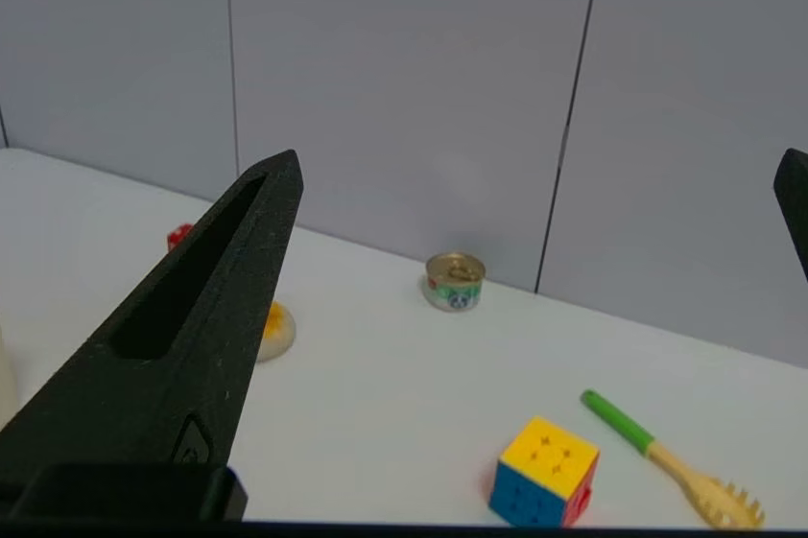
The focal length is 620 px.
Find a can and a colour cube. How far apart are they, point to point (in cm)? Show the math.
Can: pixel (454, 268), depth ≈ 68.8 cm
Colour cube: pixel (548, 459), depth ≈ 44.0 cm
Gap in the image plane ≈ 13.3 cm
Depth gap = 68.8 − 44.0 = 24.8 cm
Straight-line distance = √(gap in the image plane² + depth gap²) = √(13.3² + 24.8²) = 28.1 cm
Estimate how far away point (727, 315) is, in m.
0.66
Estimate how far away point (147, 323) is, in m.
0.08
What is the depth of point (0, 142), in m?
0.90
